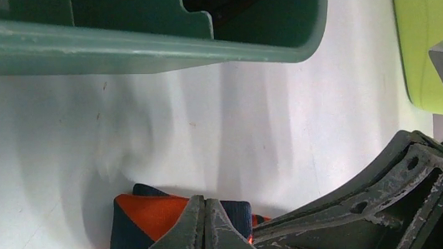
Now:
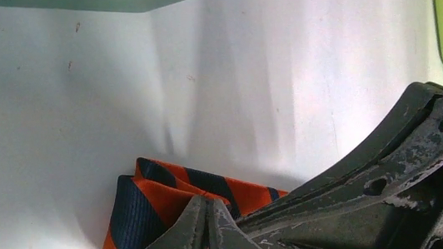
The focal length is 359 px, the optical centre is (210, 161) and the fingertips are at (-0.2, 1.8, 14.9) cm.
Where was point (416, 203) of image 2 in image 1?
[389, 222]
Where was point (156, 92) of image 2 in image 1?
[163, 136]
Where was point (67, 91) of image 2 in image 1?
[93, 136]
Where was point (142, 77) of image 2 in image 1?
[153, 124]
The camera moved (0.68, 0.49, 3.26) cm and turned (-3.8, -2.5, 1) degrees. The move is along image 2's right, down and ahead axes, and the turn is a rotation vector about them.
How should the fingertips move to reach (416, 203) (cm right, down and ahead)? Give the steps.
Same point in image 1: (389, 222)
Lens distortion: small
With the camera's turn undone = (389, 222) rotated by (3.8, 2.5, -1) degrees = (408, 196)
Parallax in x = 408 - 416 = -8 px, too small to triangulate
Depth by eye ~ 13.2 cm
Right of the camera = (x - centre x) * depth / focal length = (416 - 210) * 13.2 / 359 = 7.6 cm
Down from the camera = (y - centre y) * depth / focal length = (203 - 161) * 13.2 / 359 = 1.5 cm
Offset = (right, down, depth) - fingertips = (7.6, 1.5, 13.2) - (-0.2, 1.8, 14.9) = (7.8, -0.3, -1.7) cm
Would the fingertips close on that exact spot? no
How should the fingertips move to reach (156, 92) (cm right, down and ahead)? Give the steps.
Same point in image 1: (163, 136)
Lens distortion: small
With the camera's turn undone = (163, 136) rotated by (3.8, 2.5, -1) degrees = (178, 113)
Parallax in x = 178 - 156 = 22 px
Pixels from centre = 178 - 210 = -32 px
Depth = (focal length * move right - pixels from centre * move ahead) / parallax = (359 * 0.68 - (-32) * 3.26) / 22 = (244.12 - (-104.32)) / 22 = 348.44 / 22 = 15.8 cm
Right of the camera = (x - centre x) * depth / focal length = (156 - 210) * 15.8 / 359 = -2.4 cm
Down from the camera = (y - centre y) * depth / focal length = (92 - 161) * 15.8 / 359 = -3.0 cm
Offset = (right, down, depth) - fingertips = (-2.4, -3.0, 15.8) - (-0.2, 1.8, 14.9) = (-2.2, -4.8, 0.9) cm
Would the fingertips close on that exact spot? no
